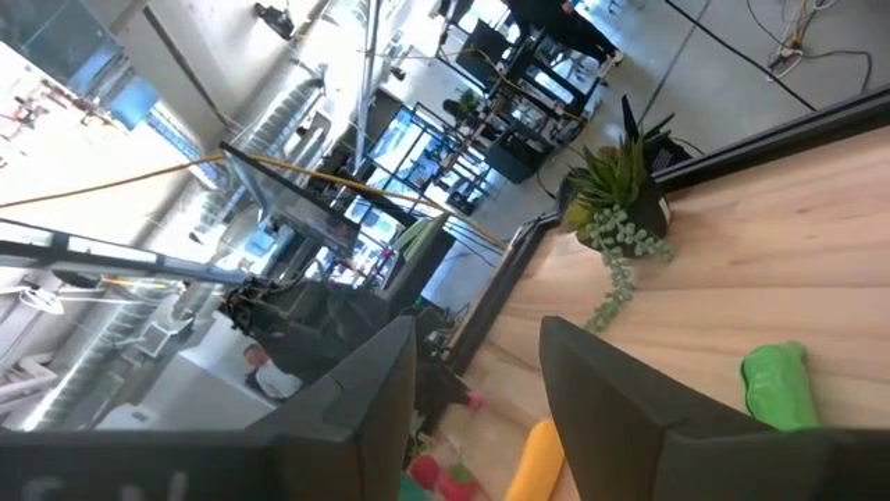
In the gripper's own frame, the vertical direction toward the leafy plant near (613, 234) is down.
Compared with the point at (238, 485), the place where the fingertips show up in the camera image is higher.
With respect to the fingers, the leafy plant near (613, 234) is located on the right.
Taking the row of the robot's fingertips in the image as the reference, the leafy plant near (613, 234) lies above it.
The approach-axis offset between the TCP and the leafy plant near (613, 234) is 334 millimeters.
